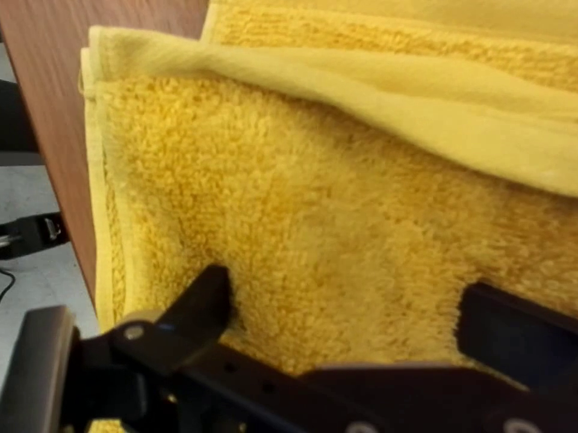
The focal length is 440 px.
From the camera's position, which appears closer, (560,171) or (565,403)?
(565,403)

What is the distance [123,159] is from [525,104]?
0.12 metres

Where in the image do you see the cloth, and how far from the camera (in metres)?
[295, 181], 0.140 metres

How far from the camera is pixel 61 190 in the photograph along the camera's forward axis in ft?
0.52

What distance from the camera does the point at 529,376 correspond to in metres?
0.09

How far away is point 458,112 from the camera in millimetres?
134

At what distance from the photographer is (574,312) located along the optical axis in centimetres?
13.8

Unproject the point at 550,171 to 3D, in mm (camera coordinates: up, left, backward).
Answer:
(13, -74, -131)

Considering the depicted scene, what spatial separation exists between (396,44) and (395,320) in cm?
8.7

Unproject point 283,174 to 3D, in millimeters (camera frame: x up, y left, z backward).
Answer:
(13, 2, -139)

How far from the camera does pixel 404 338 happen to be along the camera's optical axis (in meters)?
0.15

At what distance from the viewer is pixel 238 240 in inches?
5.60

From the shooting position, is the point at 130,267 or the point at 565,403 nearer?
the point at 565,403

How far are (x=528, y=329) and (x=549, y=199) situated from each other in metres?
0.05

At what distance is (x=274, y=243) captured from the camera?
0.460 ft

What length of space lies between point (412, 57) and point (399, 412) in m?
0.10

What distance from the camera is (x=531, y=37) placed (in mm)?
136
